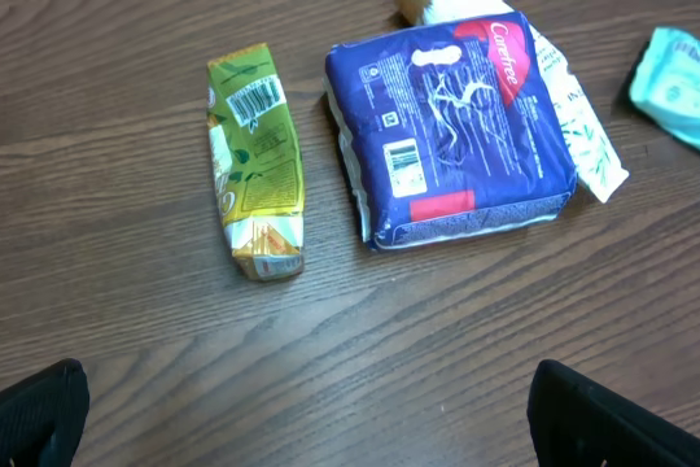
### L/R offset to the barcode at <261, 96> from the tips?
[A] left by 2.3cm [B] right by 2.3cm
[A] left by 2.3cm

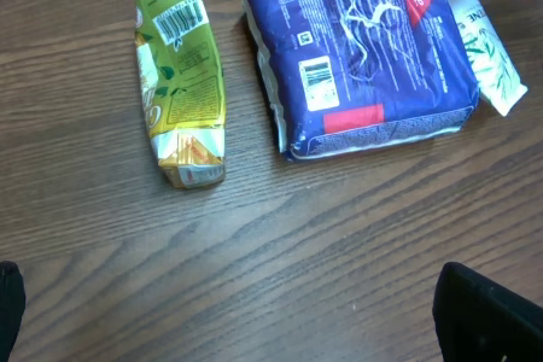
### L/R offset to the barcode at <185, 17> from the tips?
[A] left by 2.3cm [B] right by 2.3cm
[A] left by 2.3cm

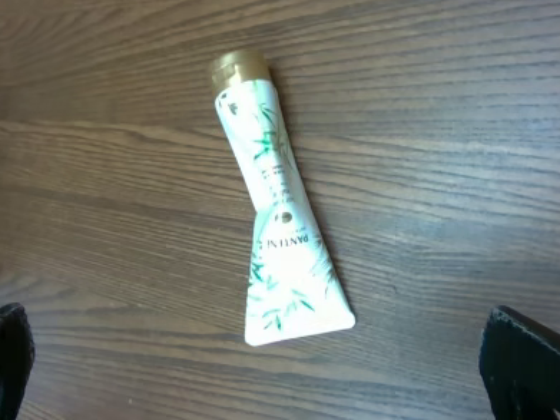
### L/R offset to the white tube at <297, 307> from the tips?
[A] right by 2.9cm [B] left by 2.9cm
[A] right by 2.9cm

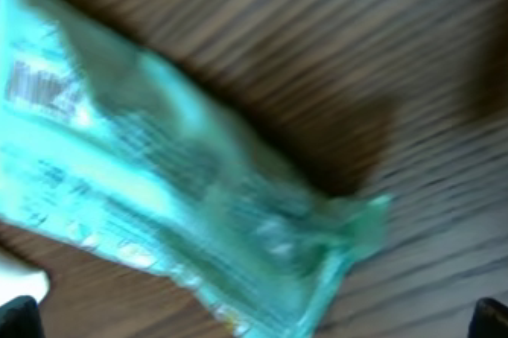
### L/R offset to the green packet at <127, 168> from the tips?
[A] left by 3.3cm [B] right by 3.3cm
[A] left by 3.3cm

